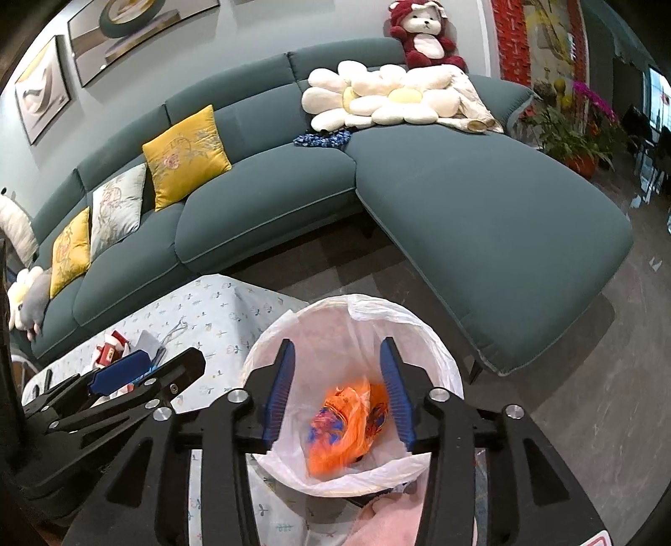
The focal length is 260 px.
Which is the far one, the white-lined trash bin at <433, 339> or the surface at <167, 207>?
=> the surface at <167, 207>
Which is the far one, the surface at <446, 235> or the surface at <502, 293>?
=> the surface at <446, 235>
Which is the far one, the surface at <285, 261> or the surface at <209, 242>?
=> the surface at <285, 261>
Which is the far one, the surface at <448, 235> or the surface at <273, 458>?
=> the surface at <448, 235>
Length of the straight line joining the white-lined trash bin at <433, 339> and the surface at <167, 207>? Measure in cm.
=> 120.5 centimetres
